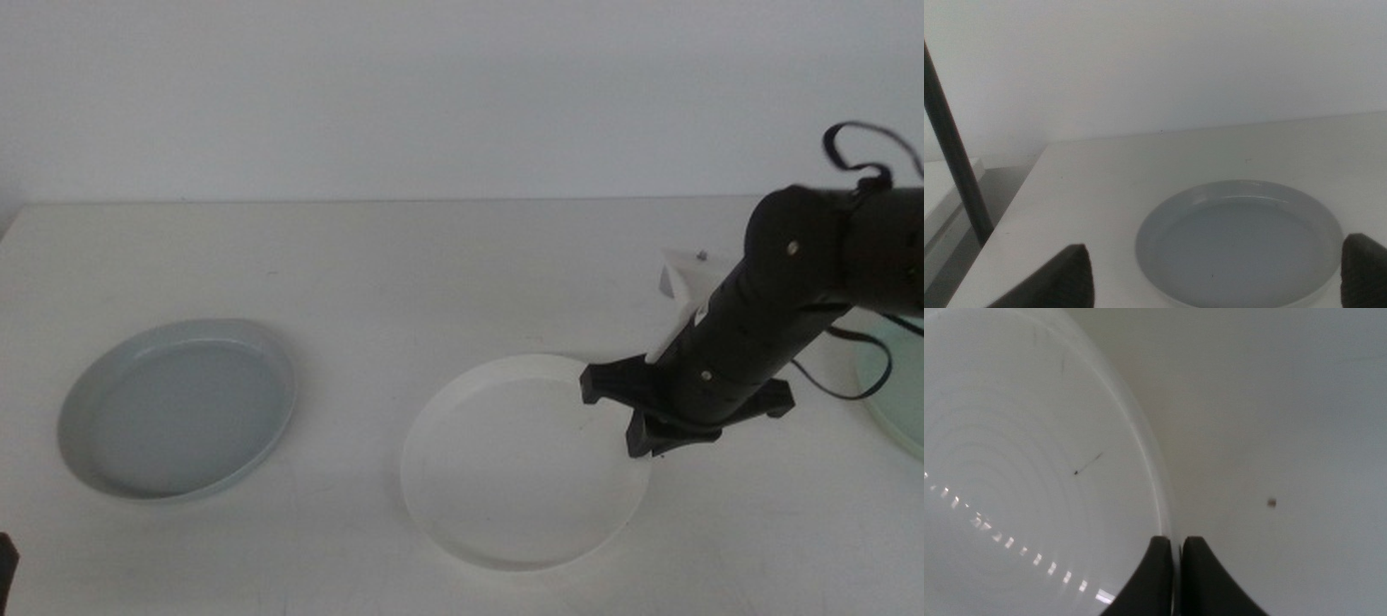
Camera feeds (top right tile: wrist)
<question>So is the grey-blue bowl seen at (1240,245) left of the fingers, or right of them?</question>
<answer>Right</answer>
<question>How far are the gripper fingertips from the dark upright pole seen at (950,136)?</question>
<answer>~37.8 centimetres</answer>
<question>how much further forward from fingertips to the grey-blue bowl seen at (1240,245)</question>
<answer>~22.9 centimetres</answer>
